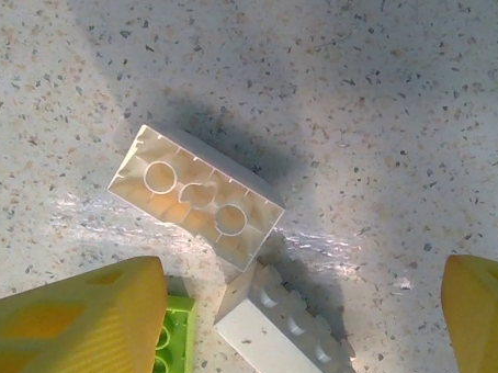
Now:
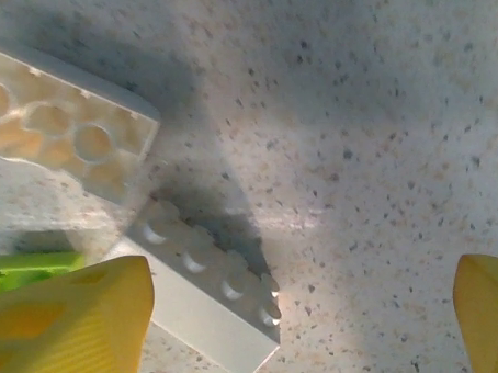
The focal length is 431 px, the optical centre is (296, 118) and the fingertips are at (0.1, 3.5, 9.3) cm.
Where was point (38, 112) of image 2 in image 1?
[189, 188]
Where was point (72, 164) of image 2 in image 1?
[208, 231]
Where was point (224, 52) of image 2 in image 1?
[336, 151]
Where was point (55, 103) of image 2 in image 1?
[203, 182]
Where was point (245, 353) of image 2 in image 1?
out of view
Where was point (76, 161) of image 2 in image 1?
[212, 230]
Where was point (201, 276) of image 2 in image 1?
[300, 338]
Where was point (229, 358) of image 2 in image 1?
out of view
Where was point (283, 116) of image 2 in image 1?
[377, 209]
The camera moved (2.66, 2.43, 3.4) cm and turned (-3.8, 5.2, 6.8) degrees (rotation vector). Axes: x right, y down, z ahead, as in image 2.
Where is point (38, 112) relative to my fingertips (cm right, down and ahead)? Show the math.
In image 1: (189, 188)
Lens distortion: small
With the camera's turn undone = (189, 188) rotated by (3.8, -5.2, -6.8) degrees = (155, 175)
Parallax in x = 155 − 38 = 117 px
Pixels from centre = 155 − 296 = -141 px
Depth = (focal length × move right − pixels from centre × move ahead) / parallax = (431 × 2.66 − (-141) × 3.4) / 117 = (1146.46 − (-479.4)) / 117 = 1625.86 / 117 = 13.9 cm
Right of the camera = (x − centre x) × depth / focal length = (38 − 296) × 13.9 / 431 = -8.3 cm
Down from the camera = (y − centre y) × depth / focal length = (112 − 118) × 13.9 / 431 = -0.2 cm
From the fingertips = (right, down, depth) − fingertips = (-8.3, -0.2, 13.9) − (0.1, 3.5, 9.3) = (-8.4, -3.7, 4.6) cm
Between the fingers? no
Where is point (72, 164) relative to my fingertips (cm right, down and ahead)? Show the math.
In image 1: (208, 231)
Lens distortion: small
With the camera's turn undone = (208, 231) rotated by (3.8, -5.2, -6.8) degrees = (181, 215)
Parallax in x = 181 − 72 = 109 px
Pixels from centre = 181 − 296 = -115 px
Depth = (focal length × move right − pixels from centre × move ahead) / parallax = (431 × 2.66 − (-115) × 3.4) / 109 = (1146.46 − (-391)) / 109 = 1537.46 / 109 = 14.1 cm
Right of the camera = (x − centre x) × depth / focal length = (72 − 296) × 14.1 / 431 = -7.3 cm
Down from the camera = (y − centre y) × depth / focal length = (164 − 118) × 14.1 / 431 = 1.5 cm
From the fingertips = (right, down, depth) − fingertips = (-7.3, 1.5, 14.1) − (0.1, 3.5, 9.3) = (-7.4, -2.0, 4.8) cm
Between the fingers? no
